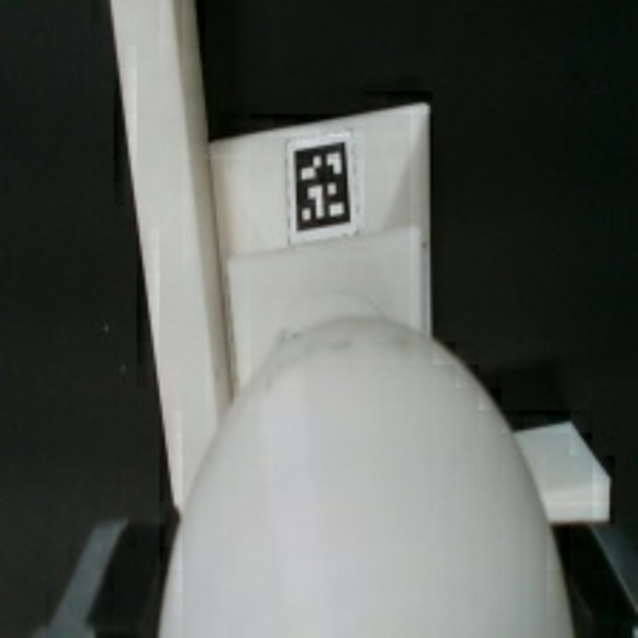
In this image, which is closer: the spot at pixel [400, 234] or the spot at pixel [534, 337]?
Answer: The spot at pixel [400, 234].
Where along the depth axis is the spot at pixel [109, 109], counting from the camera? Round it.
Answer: Around 18cm.
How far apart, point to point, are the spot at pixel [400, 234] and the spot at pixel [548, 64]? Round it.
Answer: Around 10cm.
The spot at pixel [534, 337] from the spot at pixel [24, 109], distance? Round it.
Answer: Around 22cm.
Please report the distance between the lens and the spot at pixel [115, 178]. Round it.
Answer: Around 19cm.
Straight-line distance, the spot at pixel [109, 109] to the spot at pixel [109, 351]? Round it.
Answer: Around 6cm.
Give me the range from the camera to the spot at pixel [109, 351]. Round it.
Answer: Around 20cm.
